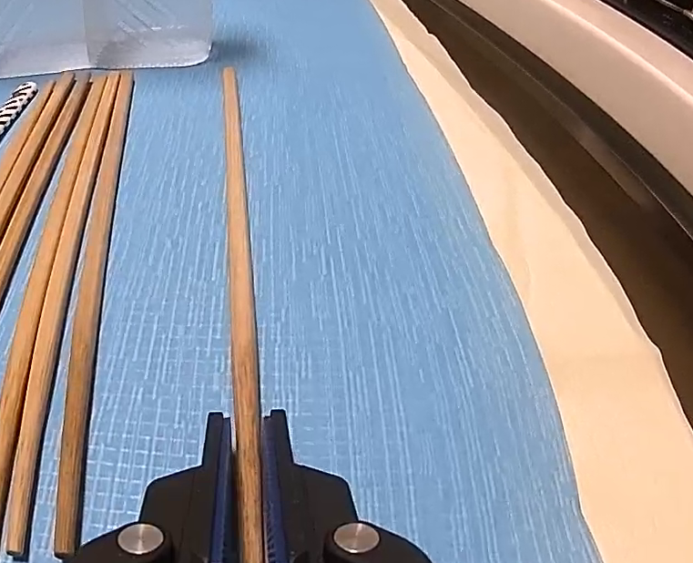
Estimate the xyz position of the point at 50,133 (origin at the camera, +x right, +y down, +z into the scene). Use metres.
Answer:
(-0.127, -0.067, 0.214)

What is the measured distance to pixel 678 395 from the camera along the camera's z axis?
0.527 feet

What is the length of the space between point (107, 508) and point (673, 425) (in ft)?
0.538

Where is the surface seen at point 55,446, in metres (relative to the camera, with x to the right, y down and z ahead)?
(-0.069, 0.040, 0.117)

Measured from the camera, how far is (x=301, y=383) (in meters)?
0.143

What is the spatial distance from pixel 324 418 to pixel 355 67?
226 millimetres

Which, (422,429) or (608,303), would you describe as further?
(608,303)

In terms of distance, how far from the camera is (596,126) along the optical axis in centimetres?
28.7

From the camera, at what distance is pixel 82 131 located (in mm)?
213

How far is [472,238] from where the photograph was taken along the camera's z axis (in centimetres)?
20.0

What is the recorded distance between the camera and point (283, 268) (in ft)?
0.569

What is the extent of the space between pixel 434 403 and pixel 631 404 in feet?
0.220

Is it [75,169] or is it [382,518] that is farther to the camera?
[75,169]

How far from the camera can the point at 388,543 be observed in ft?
0.251

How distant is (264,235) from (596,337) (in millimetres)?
117

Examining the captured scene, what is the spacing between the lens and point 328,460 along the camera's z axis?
12.8 centimetres

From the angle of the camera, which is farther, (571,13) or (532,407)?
(571,13)

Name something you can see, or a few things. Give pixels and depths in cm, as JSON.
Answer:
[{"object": "lone chopstick", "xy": [241, 283], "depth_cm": 16.4}]
